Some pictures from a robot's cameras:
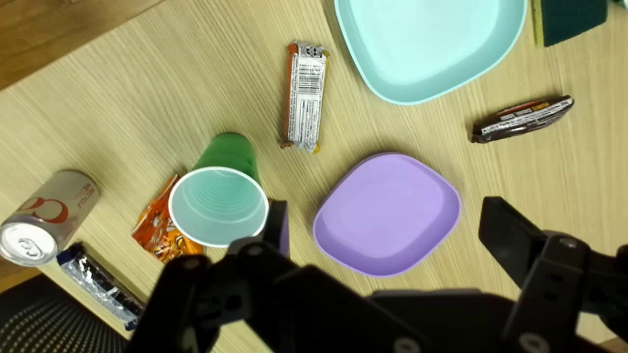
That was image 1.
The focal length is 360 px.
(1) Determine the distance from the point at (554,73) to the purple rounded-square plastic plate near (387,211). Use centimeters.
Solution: 27.2 cm
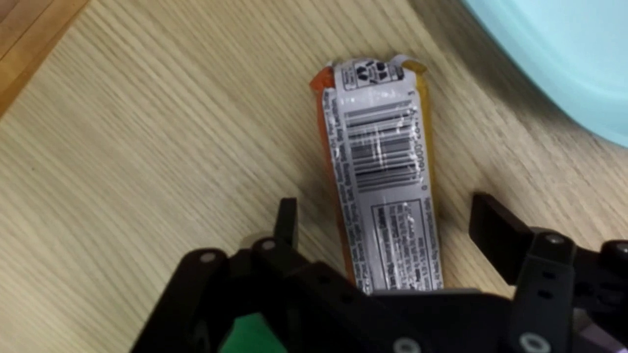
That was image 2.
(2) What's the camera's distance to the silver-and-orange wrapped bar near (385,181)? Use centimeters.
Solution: 13.7 cm
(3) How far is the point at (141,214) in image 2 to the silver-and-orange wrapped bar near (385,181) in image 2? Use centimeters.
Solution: 12.7 cm
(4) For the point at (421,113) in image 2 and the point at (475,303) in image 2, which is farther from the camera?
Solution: The point at (421,113) in image 2
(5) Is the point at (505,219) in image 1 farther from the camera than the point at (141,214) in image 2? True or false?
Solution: False
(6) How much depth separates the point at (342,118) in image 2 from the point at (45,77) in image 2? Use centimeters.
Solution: 3.8 cm
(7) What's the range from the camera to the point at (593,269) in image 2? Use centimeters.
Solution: 11.0 cm
